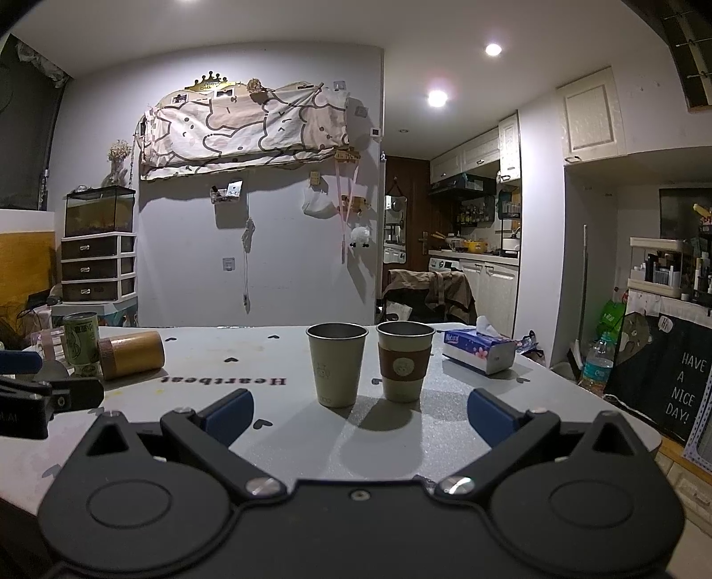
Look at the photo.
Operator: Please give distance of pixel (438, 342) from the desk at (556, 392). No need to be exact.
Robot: Approximately 32 centimeters.
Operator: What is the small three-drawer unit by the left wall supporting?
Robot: A glass tank with a dark frame.
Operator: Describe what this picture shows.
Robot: A robot gripper faces a white table holding two paper cups and a tissue box, with a draped cloth on the wall and a kitchen in the background.
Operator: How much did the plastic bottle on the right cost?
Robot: I can't tell what the bottle cost from the photo.
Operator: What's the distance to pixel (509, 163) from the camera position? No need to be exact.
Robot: Approximately 200 centimeters.
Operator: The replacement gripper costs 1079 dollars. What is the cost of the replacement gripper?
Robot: The replacement gripper costs 1079 dollars.
